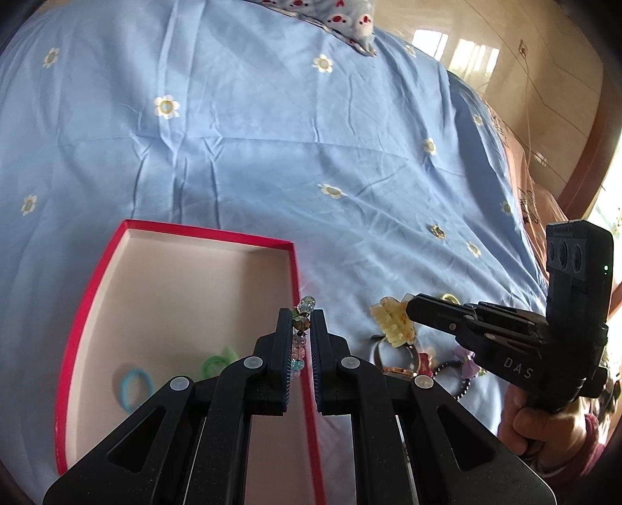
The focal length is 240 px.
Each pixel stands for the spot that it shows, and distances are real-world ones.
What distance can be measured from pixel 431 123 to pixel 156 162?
2.076ft

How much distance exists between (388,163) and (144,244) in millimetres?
480

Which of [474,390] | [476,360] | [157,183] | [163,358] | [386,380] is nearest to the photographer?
[386,380]

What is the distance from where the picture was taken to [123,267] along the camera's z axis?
0.669 feet

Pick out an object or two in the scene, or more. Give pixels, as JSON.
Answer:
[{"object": "shallow red box", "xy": [90, 295]}, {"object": "green ring", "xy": [218, 361]}, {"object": "blue ring", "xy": [131, 388]}]

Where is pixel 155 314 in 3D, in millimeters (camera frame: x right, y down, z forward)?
(-148, 59, 188)

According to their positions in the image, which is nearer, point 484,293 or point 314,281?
point 314,281

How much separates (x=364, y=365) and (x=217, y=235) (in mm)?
226

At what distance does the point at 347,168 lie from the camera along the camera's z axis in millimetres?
441

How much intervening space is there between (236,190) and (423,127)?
0.479m

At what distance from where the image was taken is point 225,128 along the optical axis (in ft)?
1.174

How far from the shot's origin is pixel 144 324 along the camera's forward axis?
0.177 meters

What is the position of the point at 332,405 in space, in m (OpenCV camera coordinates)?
(0.008, 0.050, 0.067)

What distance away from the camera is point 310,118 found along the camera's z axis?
419 millimetres

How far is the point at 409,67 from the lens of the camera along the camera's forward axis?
0.452 m

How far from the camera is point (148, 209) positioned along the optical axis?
291 mm

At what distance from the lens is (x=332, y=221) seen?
13.82 inches

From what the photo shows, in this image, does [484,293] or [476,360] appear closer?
[476,360]
